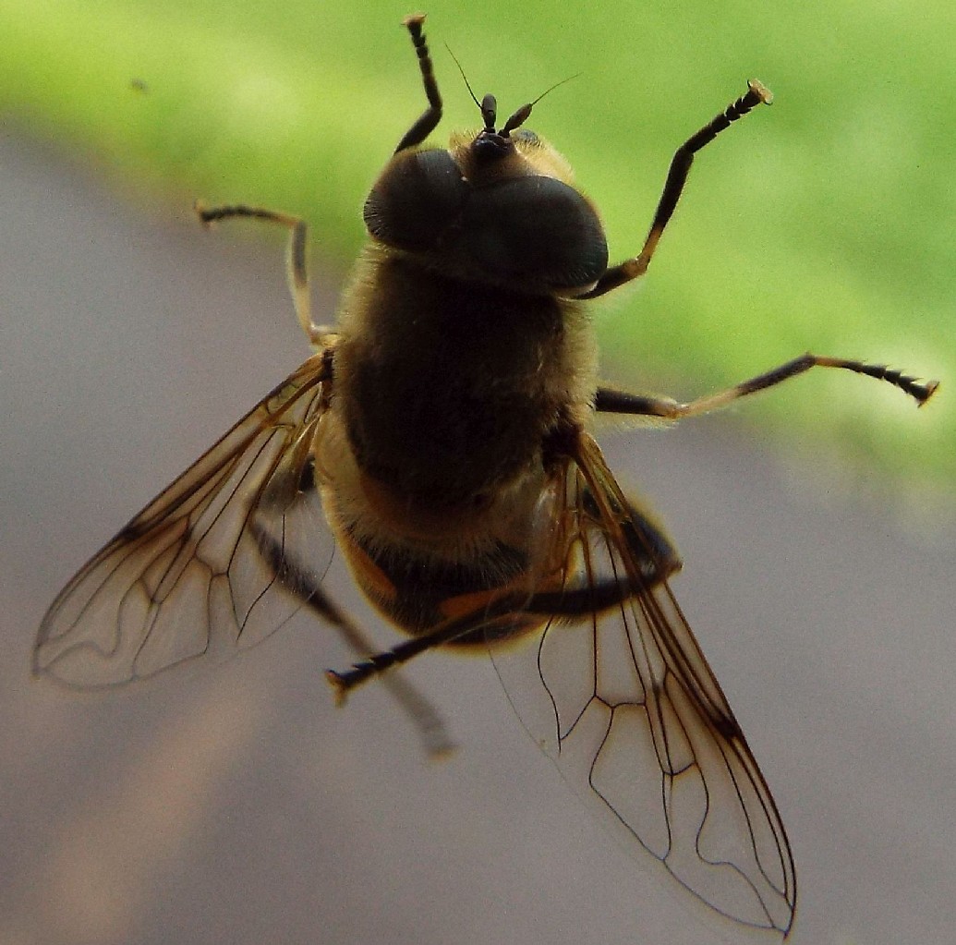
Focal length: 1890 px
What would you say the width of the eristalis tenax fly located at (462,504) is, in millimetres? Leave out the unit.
17
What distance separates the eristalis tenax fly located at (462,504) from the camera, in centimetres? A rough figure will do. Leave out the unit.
4
